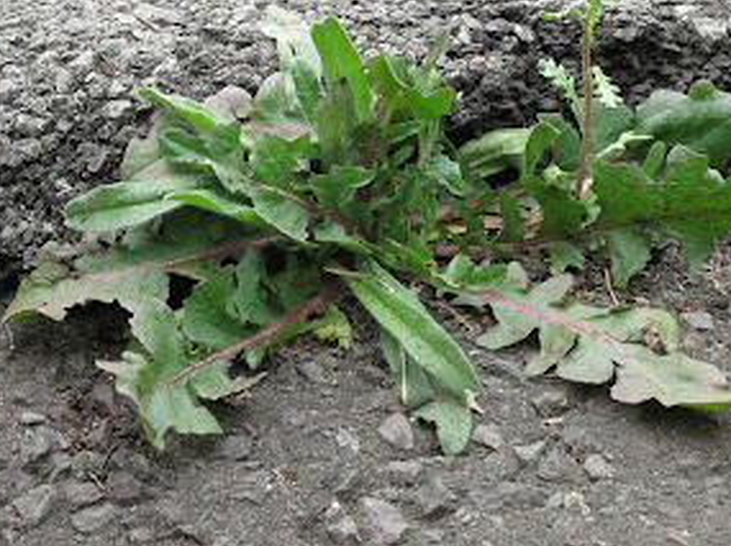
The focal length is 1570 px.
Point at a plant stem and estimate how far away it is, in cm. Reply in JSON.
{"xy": [586, 98], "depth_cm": 46.4}
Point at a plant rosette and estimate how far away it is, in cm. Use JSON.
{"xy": [406, 226], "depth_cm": 45.6}
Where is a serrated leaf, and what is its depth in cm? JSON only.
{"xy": [593, 339], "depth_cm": 44.2}
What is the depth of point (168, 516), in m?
0.407
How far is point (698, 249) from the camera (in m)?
0.470
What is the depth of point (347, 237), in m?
0.452
